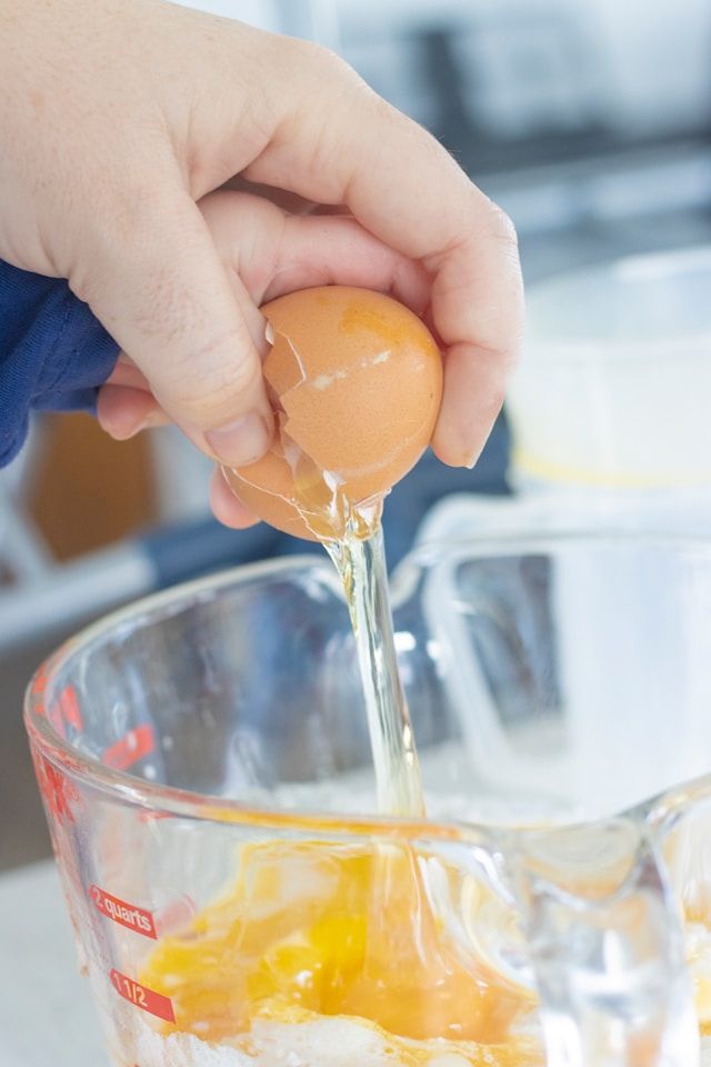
Question: In this image, which is closer: the brown egg or the surface at column 620, row 721? Answer in a sentence.
Answer: It looks like the brown egg is nearer.

Question: What's the range from the camera to the measurement label at column 123, row 913? A rough figure will do. Tell me briefly.
Answer: Approximately 465 millimetres.

Question: Say how far the surface at column 620, row 721 is from the measurement label at column 123, row 913. A rough figure will do. Tell me briefly.
Answer: approx 209 millimetres

